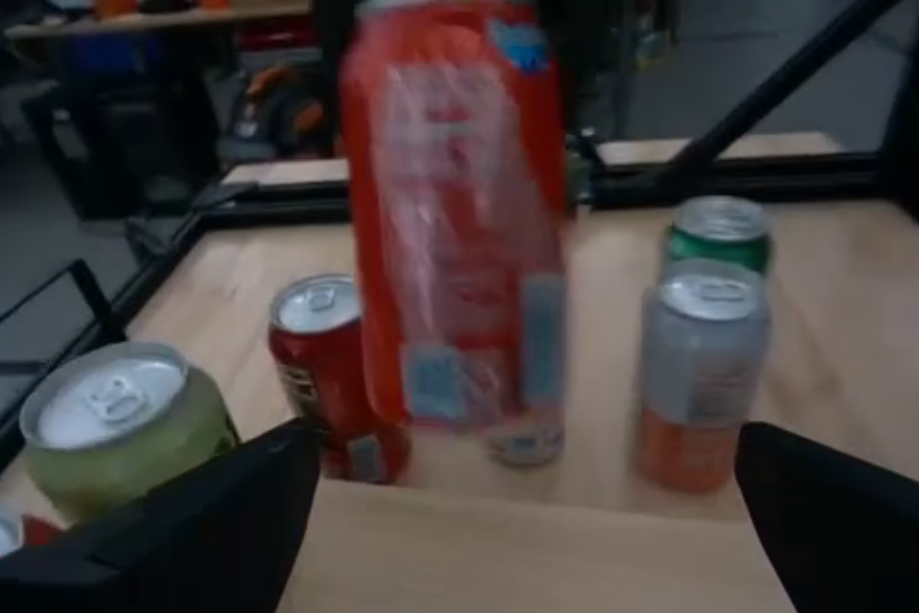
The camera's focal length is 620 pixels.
For someone standing across from the camera and looking straight back at it, is the red Zero can near (316, 304) to the left or right of the green can near (716, 232)?
Answer: right
To get the red Zero can near (316, 304) out of the picture by the longest sideways route, do I slide it left or right?
Answer: right
If you faced the camera, which of your ears, right or left, would be farther from the green can near (716, 232)?
Answer: right
